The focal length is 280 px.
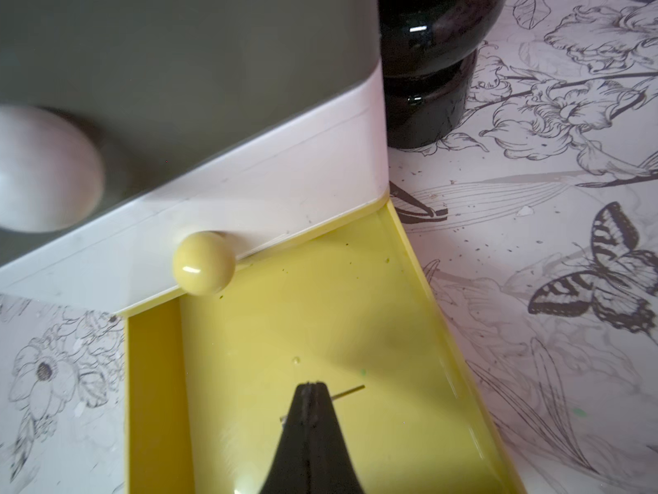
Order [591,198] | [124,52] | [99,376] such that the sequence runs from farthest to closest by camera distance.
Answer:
[99,376]
[591,198]
[124,52]

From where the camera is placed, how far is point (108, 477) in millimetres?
211

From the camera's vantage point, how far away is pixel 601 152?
211 mm

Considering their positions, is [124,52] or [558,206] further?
[558,206]

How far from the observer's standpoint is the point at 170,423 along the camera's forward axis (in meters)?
0.189

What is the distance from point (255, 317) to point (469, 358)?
153mm

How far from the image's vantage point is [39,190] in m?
0.061

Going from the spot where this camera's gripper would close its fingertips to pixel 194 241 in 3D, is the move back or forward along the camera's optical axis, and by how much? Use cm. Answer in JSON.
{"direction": "forward", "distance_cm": 2.4}

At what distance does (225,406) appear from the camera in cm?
20.3

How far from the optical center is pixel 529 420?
0.555 ft

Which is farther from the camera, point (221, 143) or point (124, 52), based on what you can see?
point (221, 143)

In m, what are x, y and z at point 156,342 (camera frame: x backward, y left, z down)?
(-0.199, 0.129, 0.066)

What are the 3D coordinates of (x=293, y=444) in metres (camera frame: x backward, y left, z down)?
(-0.069, 0.009, 0.045)

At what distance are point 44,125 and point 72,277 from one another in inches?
3.55

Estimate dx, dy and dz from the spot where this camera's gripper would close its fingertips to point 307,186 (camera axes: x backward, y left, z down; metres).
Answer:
(-0.024, 0.004, -0.074)

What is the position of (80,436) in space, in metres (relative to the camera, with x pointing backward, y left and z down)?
(-0.227, 0.215, 0.153)

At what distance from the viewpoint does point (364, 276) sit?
21.2 cm

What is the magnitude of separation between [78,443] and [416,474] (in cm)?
27.5

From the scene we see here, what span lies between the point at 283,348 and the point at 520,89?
0.909ft

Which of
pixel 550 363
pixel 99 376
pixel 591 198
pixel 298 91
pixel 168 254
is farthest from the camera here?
pixel 99 376

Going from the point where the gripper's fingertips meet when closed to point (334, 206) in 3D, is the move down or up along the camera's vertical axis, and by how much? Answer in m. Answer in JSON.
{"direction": "up", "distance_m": 0.068}

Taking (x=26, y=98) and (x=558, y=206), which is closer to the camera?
(x=26, y=98)

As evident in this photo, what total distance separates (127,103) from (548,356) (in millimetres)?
235

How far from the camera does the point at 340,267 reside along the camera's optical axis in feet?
0.712

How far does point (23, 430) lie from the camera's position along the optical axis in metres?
0.242

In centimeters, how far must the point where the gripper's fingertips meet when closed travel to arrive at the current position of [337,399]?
10.6

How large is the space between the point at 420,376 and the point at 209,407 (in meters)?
0.154
